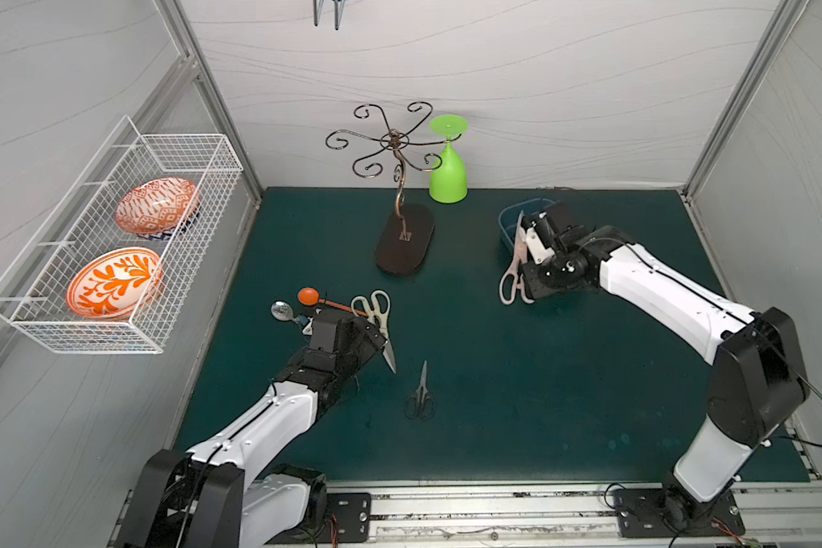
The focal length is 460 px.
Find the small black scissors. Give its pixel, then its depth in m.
(419, 403), 0.872 m
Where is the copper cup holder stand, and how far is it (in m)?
(404, 246), 1.108 m
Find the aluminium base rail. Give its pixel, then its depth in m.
(405, 516), 0.765 m
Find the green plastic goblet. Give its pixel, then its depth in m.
(448, 174), 0.945 m
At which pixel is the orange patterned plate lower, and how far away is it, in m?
(129, 278), 0.653 m
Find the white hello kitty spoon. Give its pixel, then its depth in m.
(282, 311), 0.988 m
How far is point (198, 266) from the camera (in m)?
0.69
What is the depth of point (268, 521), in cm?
55.2
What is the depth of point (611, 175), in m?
1.23
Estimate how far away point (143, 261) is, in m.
0.65
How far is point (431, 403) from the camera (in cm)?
86.8
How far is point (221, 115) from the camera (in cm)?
104.4
